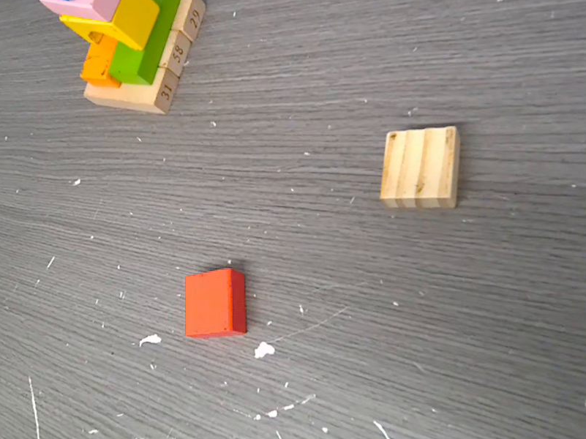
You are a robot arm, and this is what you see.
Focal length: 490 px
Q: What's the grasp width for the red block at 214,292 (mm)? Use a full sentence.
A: Edge to edge, the red block at 214,292 spans 32 millimetres.
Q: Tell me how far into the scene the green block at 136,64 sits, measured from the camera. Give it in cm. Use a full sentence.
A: The estimated depth of the green block at 136,64 from the camera is 30.3 centimetres.
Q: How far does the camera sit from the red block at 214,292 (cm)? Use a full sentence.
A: The depth of the red block at 214,292 is 25.1 centimetres.
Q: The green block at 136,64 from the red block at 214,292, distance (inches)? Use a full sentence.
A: A string stretched from the green block at 136,64 to the red block at 214,292 would measure 5.7 inches.
